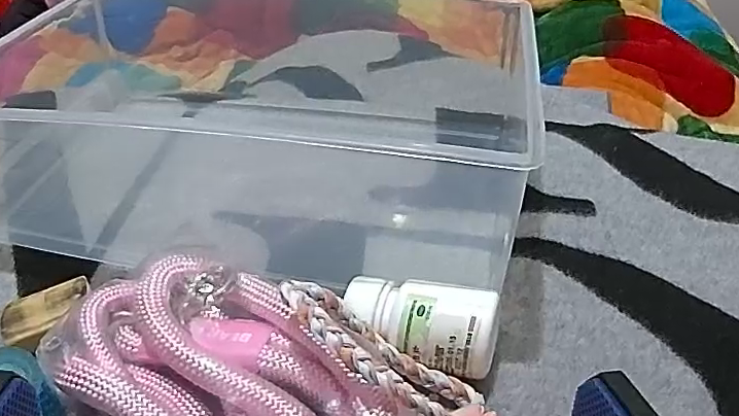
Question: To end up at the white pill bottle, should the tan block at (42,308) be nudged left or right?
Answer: right

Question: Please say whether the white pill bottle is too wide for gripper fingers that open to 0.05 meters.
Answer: no

